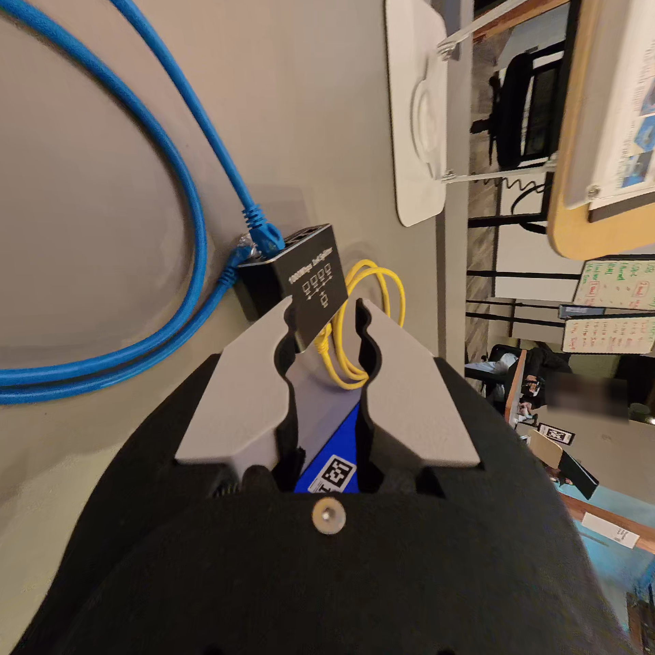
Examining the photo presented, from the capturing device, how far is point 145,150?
134 mm

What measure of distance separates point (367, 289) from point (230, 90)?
0.203m

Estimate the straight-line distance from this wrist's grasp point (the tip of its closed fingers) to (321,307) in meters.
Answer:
0.042

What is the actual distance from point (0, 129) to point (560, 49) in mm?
2292

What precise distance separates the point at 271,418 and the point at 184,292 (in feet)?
0.384

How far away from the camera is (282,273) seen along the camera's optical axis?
0.158 meters

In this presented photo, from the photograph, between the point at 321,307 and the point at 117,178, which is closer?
the point at 117,178

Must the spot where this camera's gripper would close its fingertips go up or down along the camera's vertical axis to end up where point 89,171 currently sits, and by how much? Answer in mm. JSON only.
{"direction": "up", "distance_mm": 53}

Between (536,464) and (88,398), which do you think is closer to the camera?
(536,464)

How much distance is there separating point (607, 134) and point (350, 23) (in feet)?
0.760

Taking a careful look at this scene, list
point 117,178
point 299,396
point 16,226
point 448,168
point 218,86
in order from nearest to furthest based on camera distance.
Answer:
point 16,226 → point 117,178 → point 218,86 → point 299,396 → point 448,168

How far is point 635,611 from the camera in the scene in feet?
14.998

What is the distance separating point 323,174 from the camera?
0.230 metres

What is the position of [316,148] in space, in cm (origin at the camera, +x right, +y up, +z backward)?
(-0.9, 14.3, -21.9)

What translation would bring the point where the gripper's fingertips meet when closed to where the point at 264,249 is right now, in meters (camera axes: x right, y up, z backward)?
(-0.036, 0.030, -0.005)

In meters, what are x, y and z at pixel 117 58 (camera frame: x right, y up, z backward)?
(-0.093, 0.119, -0.121)

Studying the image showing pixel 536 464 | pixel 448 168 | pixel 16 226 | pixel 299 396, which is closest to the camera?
pixel 536 464

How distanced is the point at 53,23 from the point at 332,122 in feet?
0.572

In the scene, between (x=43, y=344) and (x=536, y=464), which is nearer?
(x=536, y=464)

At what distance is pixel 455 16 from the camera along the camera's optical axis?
383mm

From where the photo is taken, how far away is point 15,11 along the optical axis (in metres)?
0.095

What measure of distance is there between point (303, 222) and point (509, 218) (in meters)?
1.942

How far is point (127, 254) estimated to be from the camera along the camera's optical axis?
0.441 ft

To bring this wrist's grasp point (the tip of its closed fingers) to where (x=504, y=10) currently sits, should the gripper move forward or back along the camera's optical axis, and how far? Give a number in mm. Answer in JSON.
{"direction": "forward", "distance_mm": 112}

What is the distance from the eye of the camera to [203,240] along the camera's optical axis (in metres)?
0.153

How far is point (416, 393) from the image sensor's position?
0.261 ft

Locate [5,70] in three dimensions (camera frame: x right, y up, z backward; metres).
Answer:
(-0.115, 0.092, -0.099)
